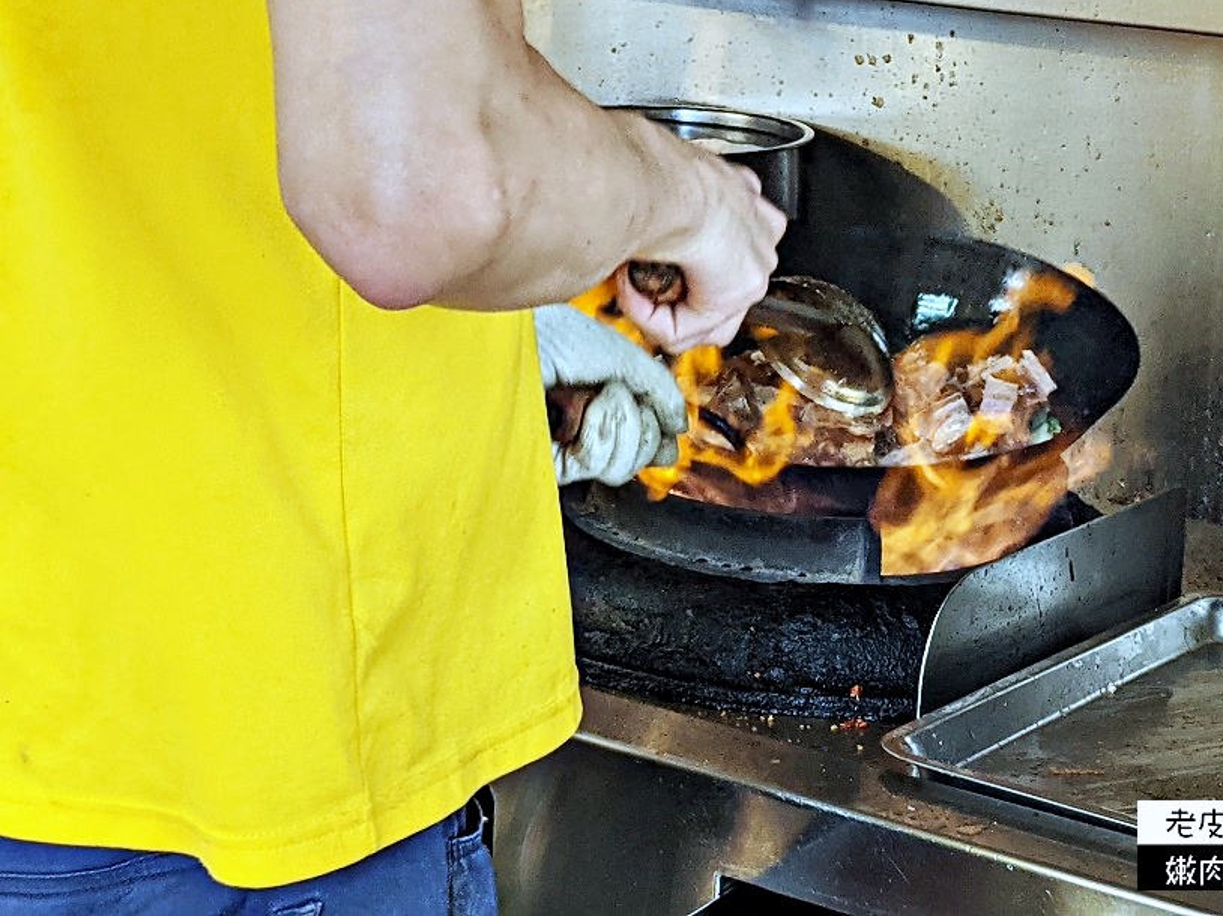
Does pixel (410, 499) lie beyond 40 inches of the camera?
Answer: Yes
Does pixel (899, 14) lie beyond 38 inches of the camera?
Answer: Yes
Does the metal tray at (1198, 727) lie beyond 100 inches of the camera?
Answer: No
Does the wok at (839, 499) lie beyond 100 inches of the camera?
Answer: No
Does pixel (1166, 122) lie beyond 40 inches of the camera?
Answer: Yes
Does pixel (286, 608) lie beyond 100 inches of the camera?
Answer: No
